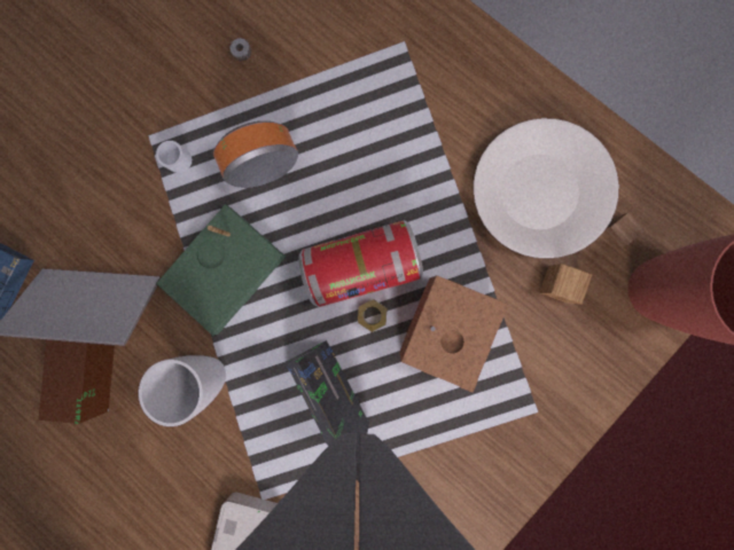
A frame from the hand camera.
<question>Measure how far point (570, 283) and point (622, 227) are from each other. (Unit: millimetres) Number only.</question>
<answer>93</answer>
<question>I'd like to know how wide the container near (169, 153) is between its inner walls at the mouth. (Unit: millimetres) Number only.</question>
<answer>26</answer>
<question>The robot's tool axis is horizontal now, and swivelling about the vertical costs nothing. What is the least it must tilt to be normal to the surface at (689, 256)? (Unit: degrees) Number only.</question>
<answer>4</answer>
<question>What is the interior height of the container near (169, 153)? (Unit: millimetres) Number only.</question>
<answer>17</answer>
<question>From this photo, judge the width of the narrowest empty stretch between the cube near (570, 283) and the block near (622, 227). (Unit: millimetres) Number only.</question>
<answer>58</answer>
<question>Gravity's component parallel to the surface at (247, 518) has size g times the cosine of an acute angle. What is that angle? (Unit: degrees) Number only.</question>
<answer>90</answer>
